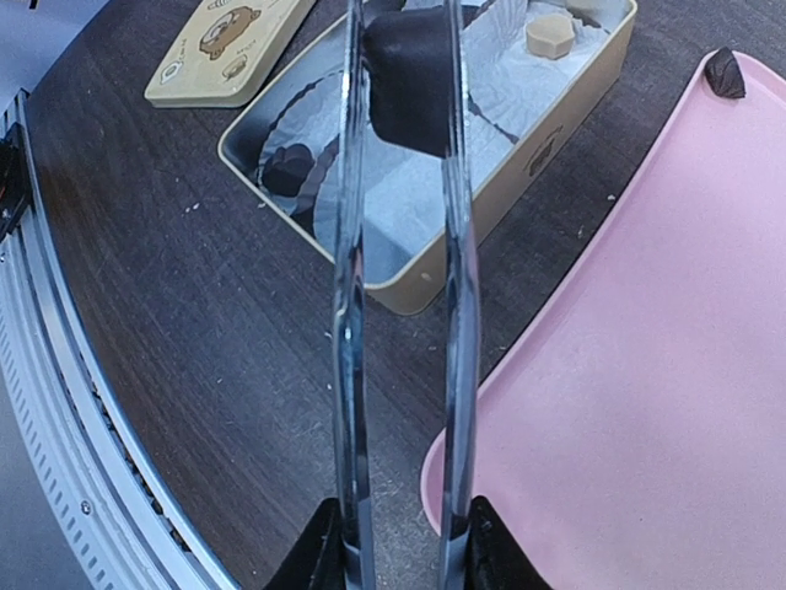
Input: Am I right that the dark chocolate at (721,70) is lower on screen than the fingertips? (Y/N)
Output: N.
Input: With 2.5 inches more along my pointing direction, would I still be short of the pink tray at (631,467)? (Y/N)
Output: N
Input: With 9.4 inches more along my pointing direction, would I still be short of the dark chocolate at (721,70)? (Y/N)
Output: N
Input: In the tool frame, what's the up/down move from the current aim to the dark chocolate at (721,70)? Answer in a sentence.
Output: In the gripper's frame, the dark chocolate at (721,70) sits relative to its pointing line, up or down, at 5.2 inches up.
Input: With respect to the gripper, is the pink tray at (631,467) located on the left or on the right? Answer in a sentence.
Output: Horizontally, the pink tray at (631,467) is offset from the gripper to the right.
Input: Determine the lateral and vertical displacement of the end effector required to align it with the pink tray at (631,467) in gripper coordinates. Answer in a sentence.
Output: The in-plane displacement from the gripper axis to the pink tray at (631,467) amounts to 3.8 inches right and 1.5 inches down.
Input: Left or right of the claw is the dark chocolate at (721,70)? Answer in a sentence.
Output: From the hand's current position, the dark chocolate at (721,70) is to the right.
